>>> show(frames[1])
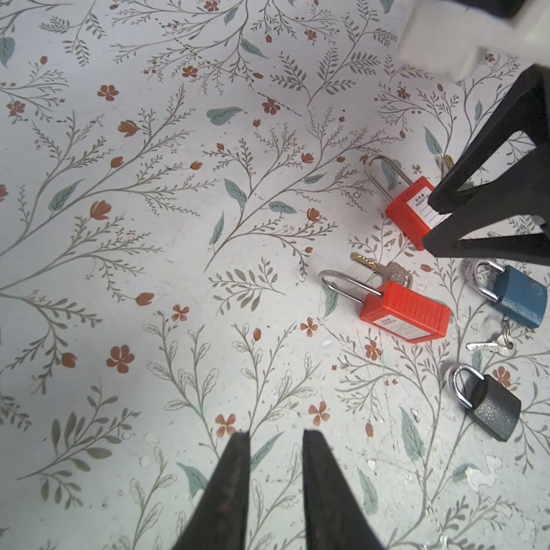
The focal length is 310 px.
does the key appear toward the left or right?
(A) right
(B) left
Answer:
A
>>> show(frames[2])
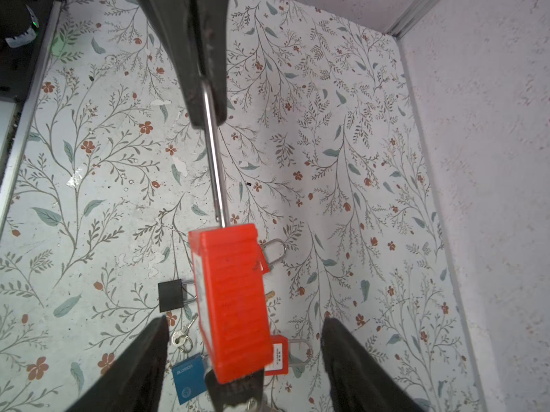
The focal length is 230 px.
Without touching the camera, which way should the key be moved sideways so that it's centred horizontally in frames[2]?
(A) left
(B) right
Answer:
B
